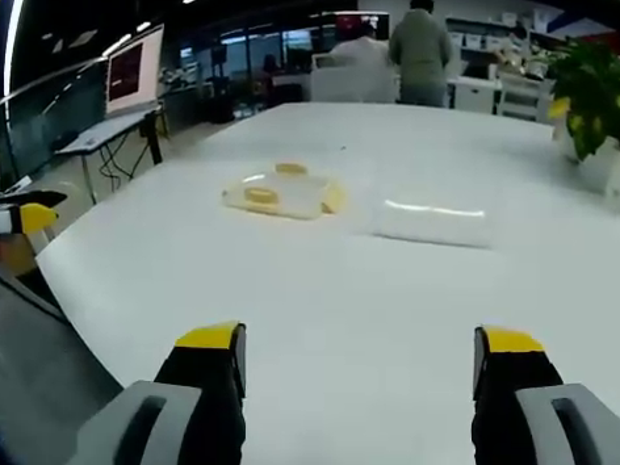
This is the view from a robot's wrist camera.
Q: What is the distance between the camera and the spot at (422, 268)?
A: roughly 27.6 centimeters
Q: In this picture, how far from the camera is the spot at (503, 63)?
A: roughly 267.0 centimeters
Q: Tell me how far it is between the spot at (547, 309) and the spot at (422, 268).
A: roughly 14.5 centimeters
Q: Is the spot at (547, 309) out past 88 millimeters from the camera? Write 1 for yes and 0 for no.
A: 1
